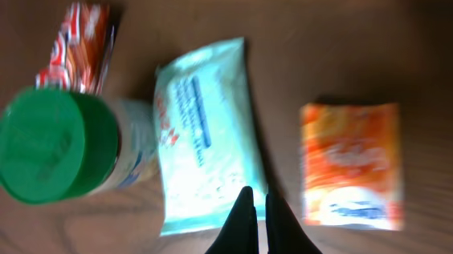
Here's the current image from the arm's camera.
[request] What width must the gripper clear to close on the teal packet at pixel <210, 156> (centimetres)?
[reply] Approximately 6.7 centimetres.
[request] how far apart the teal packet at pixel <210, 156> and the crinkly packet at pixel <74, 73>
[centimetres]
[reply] It comes to 14.2 centimetres.
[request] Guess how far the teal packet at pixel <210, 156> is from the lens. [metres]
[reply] That's 0.173 metres.
